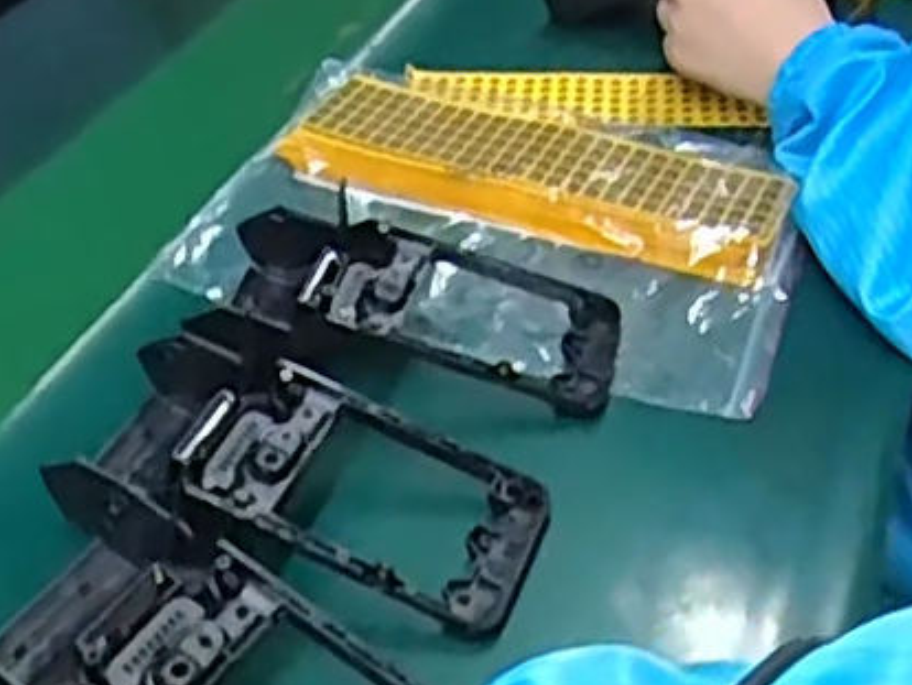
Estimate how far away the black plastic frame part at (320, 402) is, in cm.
50.6
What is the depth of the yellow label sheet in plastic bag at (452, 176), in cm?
64.2
